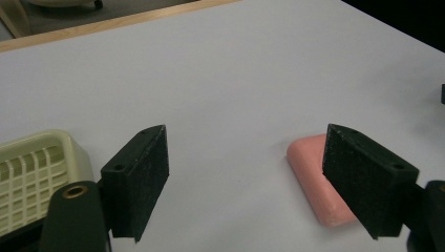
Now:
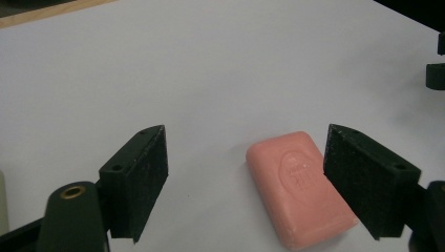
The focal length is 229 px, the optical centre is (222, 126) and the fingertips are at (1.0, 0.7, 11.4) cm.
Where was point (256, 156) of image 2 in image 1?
[298, 150]
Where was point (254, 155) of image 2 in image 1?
[296, 149]
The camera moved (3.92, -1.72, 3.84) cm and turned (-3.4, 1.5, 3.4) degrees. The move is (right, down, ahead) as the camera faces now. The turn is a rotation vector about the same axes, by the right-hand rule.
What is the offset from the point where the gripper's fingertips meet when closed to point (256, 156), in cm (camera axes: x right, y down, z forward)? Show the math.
In image 1: (298, 150)
Lens distortion: small
With the camera's turn undone = (298, 150) rotated by (3.4, -1.5, -3.4) degrees = (292, 132)
Parallax in x = 292 - 256 = 36 px
Pixels from centre = 292 - 222 = 70 px
Depth = (focal length * move right - pixels from centre * move ahead) / parallax = (229 * 3.92 - 70 * 3.84) / 36 = (897.68 - 268.8) / 36 = 628.88 / 36 = 17.5 cm
Right of the camera = (x - centre x) * depth / focal length = (256 - 222) * 17.5 / 229 = 2.6 cm
Down from the camera = (y - centre y) * depth / focal length = (156 - 126) * 17.5 / 229 = 2.3 cm
Offset = (right, down, depth) - fingertips = (2.6, 2.3, 17.5) - (1.0, 0.7, 11.4) = (1.6, 1.6, 6.1) cm
Would the fingertips close on that exact spot? no
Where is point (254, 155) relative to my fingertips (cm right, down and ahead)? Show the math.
In image 1: (296, 149)
Lens distortion: small
With the camera's turn undone = (296, 149) rotated by (3.4, -1.5, -3.4) degrees = (290, 131)
Parallax in x = 290 - 254 = 36 px
Pixels from centre = 290 - 222 = 68 px
Depth = (focal length * move right - pixels from centre * move ahead) / parallax = (229 * 3.92 - 68 * 3.84) / 36 = (897.68 - 261.12) / 36 = 636.56 / 36 = 17.7 cm
Right of the camera = (x - centre x) * depth / focal length = (254 - 222) * 17.7 / 229 = 2.5 cm
Down from the camera = (y - centre y) * depth / focal length = (155 - 126) * 17.7 / 229 = 2.2 cm
Offset = (right, down, depth) - fingertips = (2.5, 2.2, 17.7) - (1.0, 0.7, 11.4) = (1.5, 1.5, 6.3) cm
Would the fingertips close on that exact spot? no
